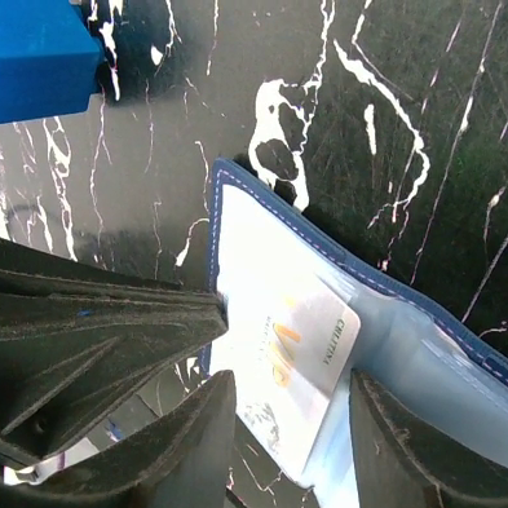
Q1. Which side of the card at (309, 352), right or left as the camera sees it, would you poke so that it slides closer to the blue block at (20, 53)?
A1. right

Q2. Turn this photo 90° to the right: does the card at (309, 352) end up above or below the blue block at (20, 53)?
A2. below

